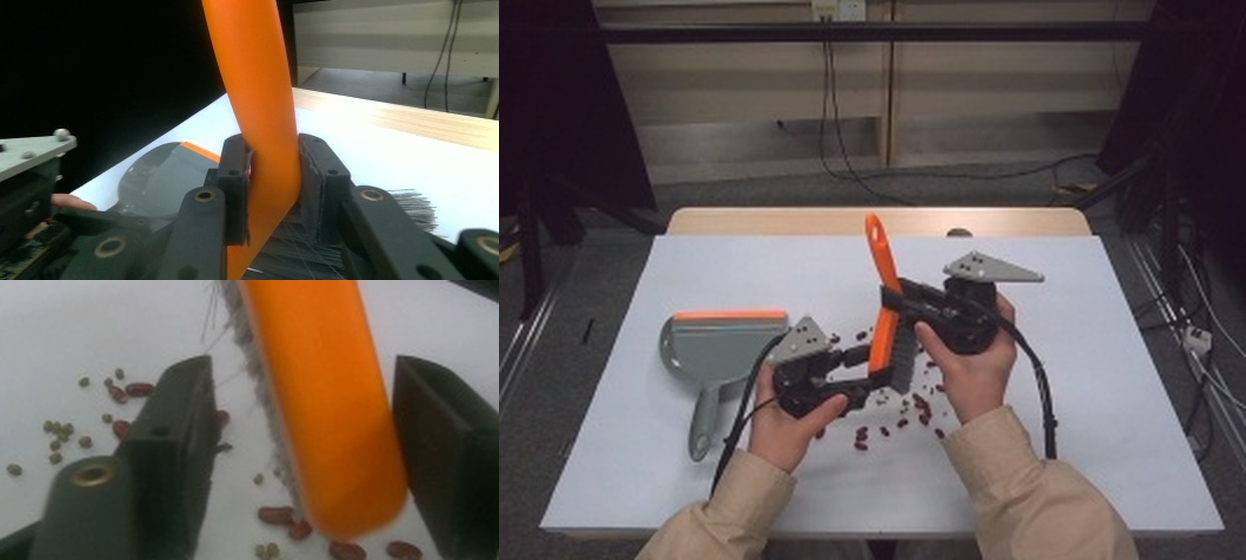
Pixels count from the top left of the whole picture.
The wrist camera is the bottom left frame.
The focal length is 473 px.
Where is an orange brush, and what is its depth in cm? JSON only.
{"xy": [308, 322], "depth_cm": 9.6}
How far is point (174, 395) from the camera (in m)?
0.086
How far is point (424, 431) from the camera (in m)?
0.083
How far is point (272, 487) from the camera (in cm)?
22.0
